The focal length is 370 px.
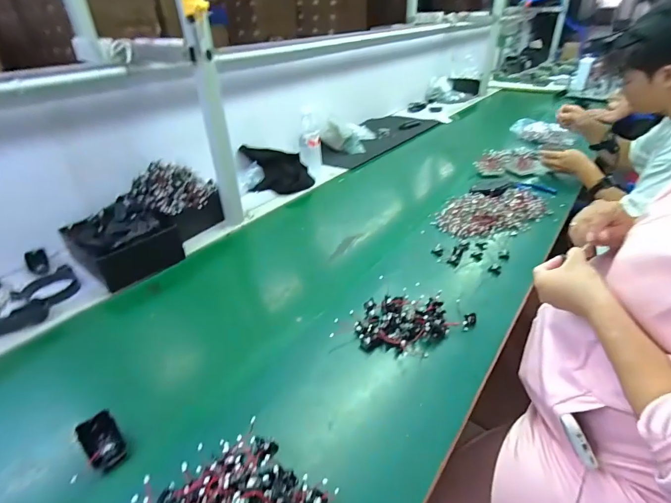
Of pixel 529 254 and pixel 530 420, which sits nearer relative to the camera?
pixel 530 420

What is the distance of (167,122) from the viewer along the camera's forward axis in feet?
3.742

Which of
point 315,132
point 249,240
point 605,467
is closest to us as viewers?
point 605,467

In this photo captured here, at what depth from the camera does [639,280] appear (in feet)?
1.514

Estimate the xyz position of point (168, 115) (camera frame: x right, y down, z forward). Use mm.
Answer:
(-509, -416, 1123)

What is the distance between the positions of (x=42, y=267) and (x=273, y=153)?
72.4 cm

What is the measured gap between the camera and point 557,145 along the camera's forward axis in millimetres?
1443

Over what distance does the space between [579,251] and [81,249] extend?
3.099 feet

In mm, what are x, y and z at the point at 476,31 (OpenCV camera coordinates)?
(832, -1300, 2176)

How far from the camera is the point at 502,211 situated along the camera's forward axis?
982 millimetres

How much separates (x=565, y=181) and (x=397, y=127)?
0.781 meters

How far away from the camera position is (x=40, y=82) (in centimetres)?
85.1

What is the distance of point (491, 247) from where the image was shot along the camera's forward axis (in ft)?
2.853

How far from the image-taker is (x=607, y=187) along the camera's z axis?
42.93 inches

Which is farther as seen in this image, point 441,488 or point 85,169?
point 85,169

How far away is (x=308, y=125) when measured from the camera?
1.190 metres

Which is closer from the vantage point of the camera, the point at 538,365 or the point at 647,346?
the point at 647,346

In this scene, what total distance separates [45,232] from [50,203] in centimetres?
8.1

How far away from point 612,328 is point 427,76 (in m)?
2.124

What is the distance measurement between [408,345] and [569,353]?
24.3cm

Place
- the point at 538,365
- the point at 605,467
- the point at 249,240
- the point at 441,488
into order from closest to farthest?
the point at 605,467
the point at 538,365
the point at 441,488
the point at 249,240

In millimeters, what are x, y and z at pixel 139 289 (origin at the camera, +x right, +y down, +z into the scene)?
(-417, 81, 782)

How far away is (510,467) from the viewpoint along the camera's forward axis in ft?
1.873
